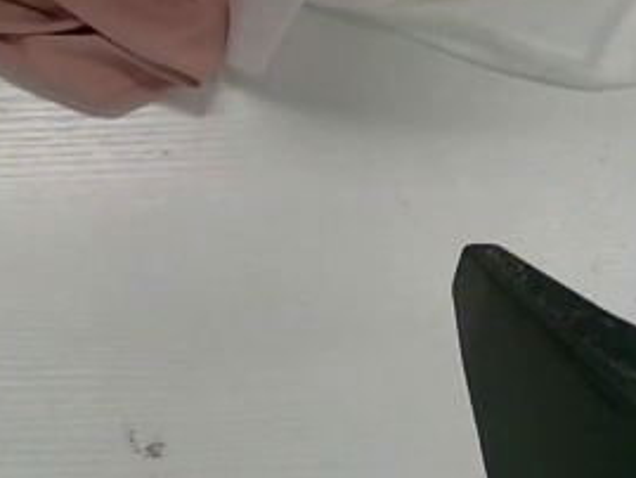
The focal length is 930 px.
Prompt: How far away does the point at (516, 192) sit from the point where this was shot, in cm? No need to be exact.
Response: It's 45 centimeters away.

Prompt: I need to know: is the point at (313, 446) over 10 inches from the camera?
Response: yes

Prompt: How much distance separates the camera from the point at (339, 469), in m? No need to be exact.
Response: The depth is 0.42 meters.

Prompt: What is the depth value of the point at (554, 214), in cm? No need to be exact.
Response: That's 45 centimeters.

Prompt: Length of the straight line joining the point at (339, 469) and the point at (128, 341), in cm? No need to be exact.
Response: ~11 centimeters

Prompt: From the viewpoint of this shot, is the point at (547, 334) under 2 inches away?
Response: no

